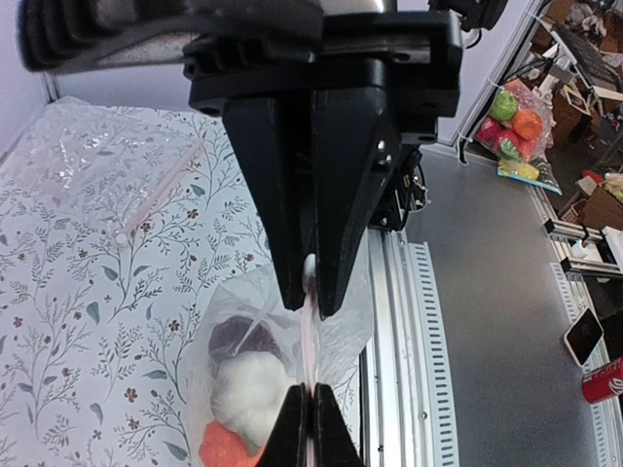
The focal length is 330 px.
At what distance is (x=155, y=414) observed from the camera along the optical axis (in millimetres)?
313

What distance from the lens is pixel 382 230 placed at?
21.47 inches

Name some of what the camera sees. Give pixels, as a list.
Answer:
- zipper (310, 341)

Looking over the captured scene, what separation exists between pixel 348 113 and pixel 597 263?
34.50 inches

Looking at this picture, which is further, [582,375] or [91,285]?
[582,375]

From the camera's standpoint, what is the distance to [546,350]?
1.512ft

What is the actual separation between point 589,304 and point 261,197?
80.4 centimetres

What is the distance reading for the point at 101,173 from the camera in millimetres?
499

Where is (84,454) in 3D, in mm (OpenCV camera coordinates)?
(-257, 258, 258)

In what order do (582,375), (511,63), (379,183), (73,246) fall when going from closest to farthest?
1. (379,183)
2. (73,246)
3. (582,375)
4. (511,63)

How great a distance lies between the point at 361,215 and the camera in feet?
0.43

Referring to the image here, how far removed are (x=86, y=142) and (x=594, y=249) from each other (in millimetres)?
1227

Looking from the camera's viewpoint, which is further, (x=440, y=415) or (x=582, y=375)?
(x=582, y=375)

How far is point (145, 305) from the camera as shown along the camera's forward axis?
0.39 metres

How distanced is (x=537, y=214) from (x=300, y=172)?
0.80 meters

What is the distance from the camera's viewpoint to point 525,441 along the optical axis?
357 mm

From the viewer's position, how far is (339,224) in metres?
0.10

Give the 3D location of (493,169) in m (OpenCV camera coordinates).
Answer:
(0.471, -0.152, 0.749)
